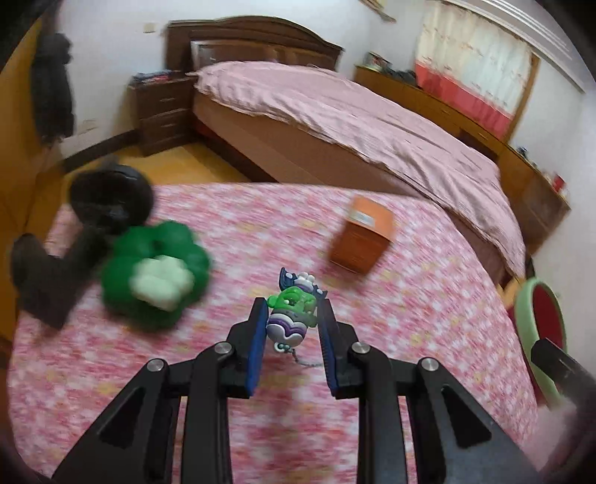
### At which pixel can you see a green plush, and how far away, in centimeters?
(155, 273), 12.4 cm

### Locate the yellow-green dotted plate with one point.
not in frame

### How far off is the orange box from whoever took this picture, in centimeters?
17.7

